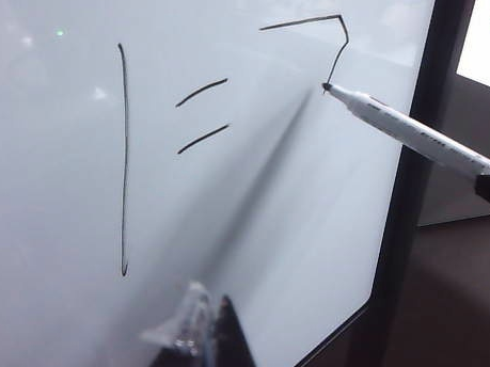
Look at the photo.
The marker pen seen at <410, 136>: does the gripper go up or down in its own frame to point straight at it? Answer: down
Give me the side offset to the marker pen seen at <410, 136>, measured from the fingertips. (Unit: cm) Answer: right by 9.2 cm
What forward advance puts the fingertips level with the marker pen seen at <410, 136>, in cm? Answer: approx. 16.9 cm
